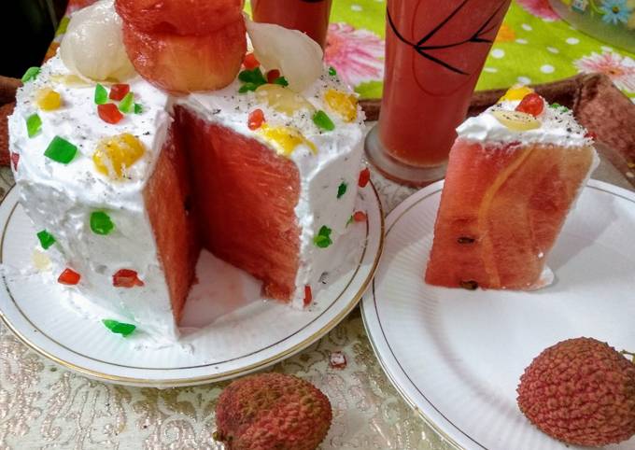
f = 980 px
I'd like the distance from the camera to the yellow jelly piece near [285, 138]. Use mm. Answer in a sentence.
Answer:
Looking through the camera, the yellow jelly piece near [285, 138] is about 392 mm away.
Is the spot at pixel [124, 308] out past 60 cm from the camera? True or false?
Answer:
false
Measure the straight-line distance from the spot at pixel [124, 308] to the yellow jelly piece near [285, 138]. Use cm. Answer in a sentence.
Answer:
Between the spot at pixel [124, 308] and the yellow jelly piece near [285, 138], the distance is 10.1 cm.
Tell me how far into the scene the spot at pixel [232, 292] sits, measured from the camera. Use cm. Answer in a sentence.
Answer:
Relative to the camera, the spot at pixel [232, 292] sits at a depth of 44.6 cm.
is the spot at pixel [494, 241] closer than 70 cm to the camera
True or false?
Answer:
true
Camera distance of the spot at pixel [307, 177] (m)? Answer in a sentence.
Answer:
Along the camera's viewing axis, the spot at pixel [307, 177] is 0.395 m out.
